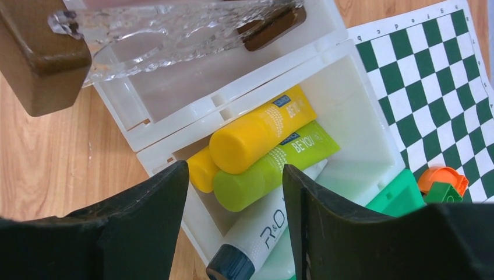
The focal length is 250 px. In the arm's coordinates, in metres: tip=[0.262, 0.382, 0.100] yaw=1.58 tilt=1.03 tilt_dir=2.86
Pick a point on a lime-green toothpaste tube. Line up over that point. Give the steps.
Lime-green toothpaste tube: at (309, 145)
Spot straight below the gripper: (234, 168)
Offset right in the picture ≈ 0.084 m
Offset up in the picture ≈ 0.018 m
Picture right, in the arm's axes = (cos(yaw), sin(yaw)) = (cos(1.58), sin(1.58)) = (-0.009, 1.000)
Picture up, in the arm's axes = (-sin(yaw), cos(yaw)) = (-1.000, -0.009)
Move = offset right × picture right + offset up × picture up = 0.084 × (-0.009, 1.000) + 0.018 × (-1.000, -0.009) = (-0.019, 0.084) m
Goal = tip + move = (0.262, 0.382) + (-0.019, 0.084) = (0.243, 0.466) m
Distance to move = √((-0.019)² + 0.084²) = 0.086 m
Lined up before the move (within 0.02 m)? 0.086 ≥ 0.02, so no
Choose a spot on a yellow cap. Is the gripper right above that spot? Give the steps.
Yellow cap: at (203, 168)
Spot straight below the gripper: (234, 168)
Offset right in the picture ≈ -0.012 m
Offset up in the picture ≈ 0.000 m
Picture right, in the arm's axes = (cos(yaw), sin(yaw)) = (cos(1.58), sin(1.58)) = (-0.009, 1.000)
Picture up, in the arm's axes = (-sin(yaw), cos(yaw)) = (-1.000, -0.009)
Move = offset right × picture right + offset up × picture up = -0.012 × (-0.009, 1.000) + 0.000 × (-1.000, -0.009) = (0.000, -0.012) m
Goal = tip + move = (0.262, 0.382) + (0.000, -0.012) = (0.262, 0.370) m
Distance to move = √(0.000² + (-0.012)²) = 0.012 m
Lined up (within 0.02 m)? 0.012 < 0.02, so yes
